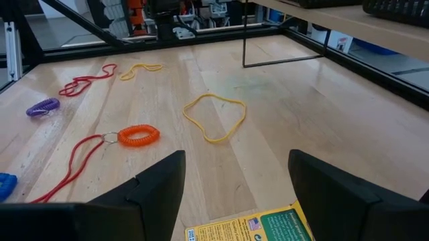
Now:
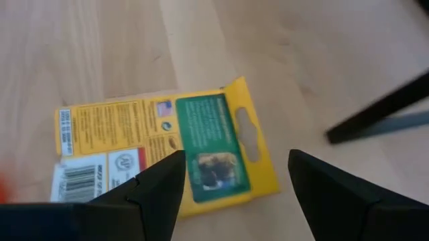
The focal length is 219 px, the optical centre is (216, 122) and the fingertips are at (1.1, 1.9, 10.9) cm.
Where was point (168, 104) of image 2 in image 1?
[255, 220]
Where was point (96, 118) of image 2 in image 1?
[210, 234]
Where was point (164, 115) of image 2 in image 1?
[254, 229]
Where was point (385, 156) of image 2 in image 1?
out of view
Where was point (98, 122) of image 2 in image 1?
[212, 237]
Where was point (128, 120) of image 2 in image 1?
[231, 235]
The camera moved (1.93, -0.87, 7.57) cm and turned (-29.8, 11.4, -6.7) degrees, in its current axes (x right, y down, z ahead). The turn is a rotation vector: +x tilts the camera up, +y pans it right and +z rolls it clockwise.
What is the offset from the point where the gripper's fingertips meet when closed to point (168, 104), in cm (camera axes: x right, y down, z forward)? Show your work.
In image 1: (255, 220)
Lens distortion: small
Corrected for the turn = (255, 220) rotated by (29.8, -11.4, 6.7) degrees = (205, 101)
Disparity in x = 205 − 168 = 37 px
Pixels from centre = 205 − 216 = -11 px
Depth = (focal length × move right − pixels from centre × move ahead) / disparity = (219 × 1.93 − (-11) × 7.57) / 37 = (422.67 − (-83.27)) / 37 = 505.94 / 37 = 13.7 cm
Right of the camera = (x − centre x) × depth / focal length = (168 − 216) × 13.7 / 219 = -3.0 cm
Down from the camera = (y − centre y) × depth / focal length = (104 − 122) × 13.7 / 219 = -1.1 cm
From the fingertips = (right, down, depth) − fingertips = (-3.0, -1.1, 13.7) − (1.1, 1.9, 10.9) = (-4.1, -3.0, 2.8) cm
Between the fingers? no
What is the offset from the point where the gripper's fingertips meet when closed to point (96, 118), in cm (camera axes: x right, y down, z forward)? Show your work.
In image 1: (210, 234)
Lens distortion: small
Corrected for the turn = (210, 234) rotated by (29.8, -11.4, 6.7) degrees = (162, 109)
Disparity in x = 162 − 96 = 66 px
Pixels from centre = 162 − 216 = -54 px
Depth = (focal length × move right − pixels from centre × move ahead) / disparity = (219 × 1.93 − (-54) × 7.57) / 66 = (422.67 − (-408.78)) / 66 = 831.45 / 66 = 12.6 cm
Right of the camera = (x − centre x) × depth / focal length = (96 − 216) × 12.6 / 219 = -6.9 cm
Down from the camera = (y − centre y) × depth / focal length = (118 − 122) × 12.6 / 219 = -0.2 cm
From the fingertips = (right, down, depth) − fingertips = (-6.9, -0.2, 12.6) − (1.1, 1.9, 10.9) = (-8.0, -2.1, 1.7) cm
Between the fingers? no
